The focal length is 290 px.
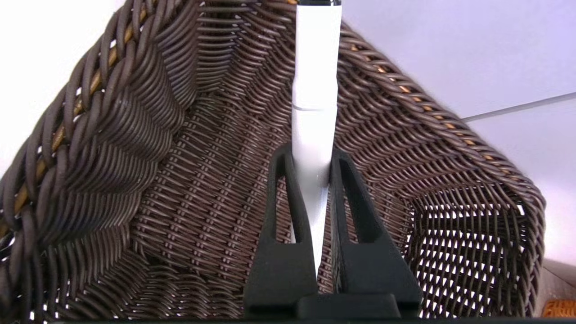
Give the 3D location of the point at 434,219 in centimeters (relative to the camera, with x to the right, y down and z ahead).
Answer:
(13.7, 5.2, 26.9)

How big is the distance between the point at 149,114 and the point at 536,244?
27.0 centimetres

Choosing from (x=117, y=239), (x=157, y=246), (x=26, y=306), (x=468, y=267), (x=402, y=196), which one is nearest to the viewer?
(x=26, y=306)

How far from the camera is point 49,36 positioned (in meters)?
0.200

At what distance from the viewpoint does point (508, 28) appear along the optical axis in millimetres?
129

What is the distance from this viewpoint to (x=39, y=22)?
0.198 meters

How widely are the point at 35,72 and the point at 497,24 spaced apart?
0.894 ft

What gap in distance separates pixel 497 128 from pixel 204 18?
0.191 m

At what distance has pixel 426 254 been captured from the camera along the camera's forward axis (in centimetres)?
26.4

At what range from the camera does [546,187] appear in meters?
0.225

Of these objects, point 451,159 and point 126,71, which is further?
point 451,159

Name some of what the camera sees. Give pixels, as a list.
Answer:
- marker [315,90]

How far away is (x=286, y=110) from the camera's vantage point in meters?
0.217

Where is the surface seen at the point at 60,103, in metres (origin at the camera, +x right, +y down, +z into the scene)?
(-0.082, -0.022, 0.103)

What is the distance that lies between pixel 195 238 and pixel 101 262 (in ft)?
0.199

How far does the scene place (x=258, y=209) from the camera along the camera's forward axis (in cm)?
22.3

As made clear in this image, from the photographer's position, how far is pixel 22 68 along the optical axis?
0.627 feet

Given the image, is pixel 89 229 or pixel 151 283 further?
pixel 151 283
